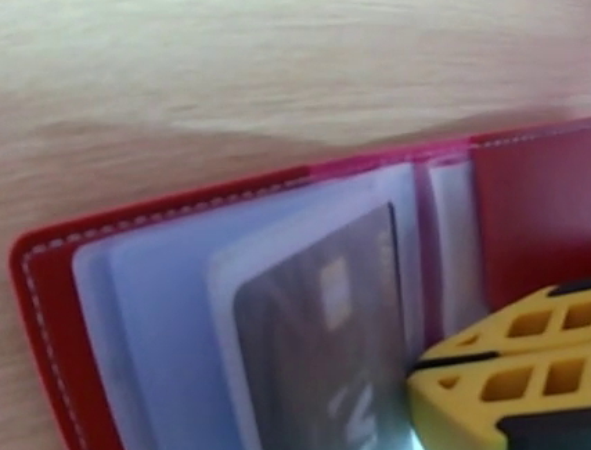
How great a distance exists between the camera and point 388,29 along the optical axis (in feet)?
0.391

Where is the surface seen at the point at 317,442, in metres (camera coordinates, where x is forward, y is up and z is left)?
(0.096, -0.038, -0.003)

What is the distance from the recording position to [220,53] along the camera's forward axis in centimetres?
10.3

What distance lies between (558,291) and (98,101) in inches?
4.13

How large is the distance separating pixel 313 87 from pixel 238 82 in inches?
0.63

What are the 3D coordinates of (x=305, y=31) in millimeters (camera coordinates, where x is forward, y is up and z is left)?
(110, 38, -1)

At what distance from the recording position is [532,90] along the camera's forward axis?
14.3 centimetres

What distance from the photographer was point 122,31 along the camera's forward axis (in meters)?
0.094

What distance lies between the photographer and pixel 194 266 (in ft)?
0.326

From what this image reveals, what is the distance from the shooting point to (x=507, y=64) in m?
0.137

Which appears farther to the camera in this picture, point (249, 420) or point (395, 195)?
point (395, 195)

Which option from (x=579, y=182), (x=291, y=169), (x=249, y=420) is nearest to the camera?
(x=249, y=420)

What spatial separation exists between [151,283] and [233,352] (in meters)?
0.022

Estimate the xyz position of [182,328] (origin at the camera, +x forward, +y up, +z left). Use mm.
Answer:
(99, -18, 20)

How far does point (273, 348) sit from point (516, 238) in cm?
7.9

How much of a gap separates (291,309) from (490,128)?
76 millimetres

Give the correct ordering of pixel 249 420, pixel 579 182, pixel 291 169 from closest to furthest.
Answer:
pixel 249 420, pixel 291 169, pixel 579 182

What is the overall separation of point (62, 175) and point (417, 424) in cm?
8.8

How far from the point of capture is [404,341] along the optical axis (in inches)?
4.83

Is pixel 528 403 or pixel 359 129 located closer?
pixel 528 403

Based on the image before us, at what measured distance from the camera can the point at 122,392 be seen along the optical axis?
0.095 metres

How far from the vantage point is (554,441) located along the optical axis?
80 millimetres

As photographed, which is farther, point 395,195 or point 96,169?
point 395,195
